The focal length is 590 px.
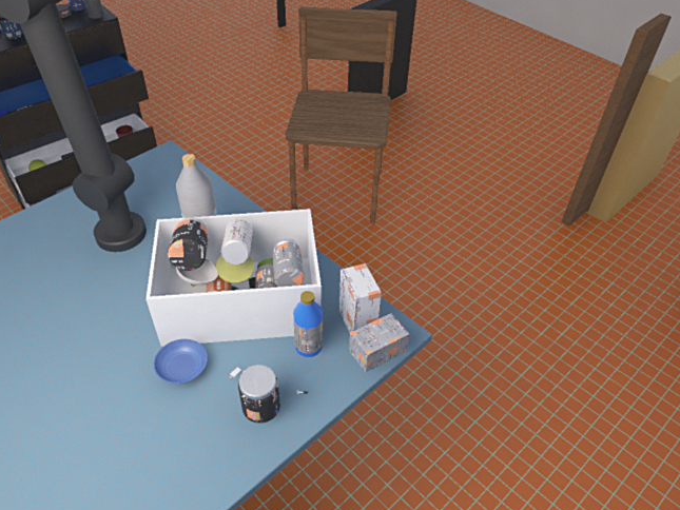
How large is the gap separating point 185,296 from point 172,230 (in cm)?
26.0

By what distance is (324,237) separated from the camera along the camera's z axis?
277.6 centimetres

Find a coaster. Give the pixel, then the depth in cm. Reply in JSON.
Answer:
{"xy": [234, 271], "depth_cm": 140.2}

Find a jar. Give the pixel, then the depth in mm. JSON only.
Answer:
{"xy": [288, 263], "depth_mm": 1341}

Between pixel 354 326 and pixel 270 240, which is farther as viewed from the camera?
pixel 270 240

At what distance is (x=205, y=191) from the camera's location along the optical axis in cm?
142.1

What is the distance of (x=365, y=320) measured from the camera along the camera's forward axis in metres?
1.372

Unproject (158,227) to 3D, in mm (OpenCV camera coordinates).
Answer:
(-443, -68, 1420)

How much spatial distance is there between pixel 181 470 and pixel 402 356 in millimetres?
543

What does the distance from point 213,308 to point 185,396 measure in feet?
0.669

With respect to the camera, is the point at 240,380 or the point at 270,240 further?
the point at 270,240

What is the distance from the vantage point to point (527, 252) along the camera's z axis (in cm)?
273.8

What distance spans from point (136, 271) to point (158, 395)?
40.0cm

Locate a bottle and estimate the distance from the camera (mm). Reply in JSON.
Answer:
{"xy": [308, 326], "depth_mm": 1286}

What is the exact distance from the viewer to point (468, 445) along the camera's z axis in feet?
6.765

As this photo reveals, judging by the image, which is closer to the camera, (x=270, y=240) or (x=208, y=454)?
(x=208, y=454)

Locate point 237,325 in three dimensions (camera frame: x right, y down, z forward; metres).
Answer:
(-0.237, 0.162, 1.356)

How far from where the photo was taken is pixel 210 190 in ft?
4.721

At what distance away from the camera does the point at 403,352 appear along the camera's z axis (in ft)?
4.525

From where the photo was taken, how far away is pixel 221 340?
139.0cm
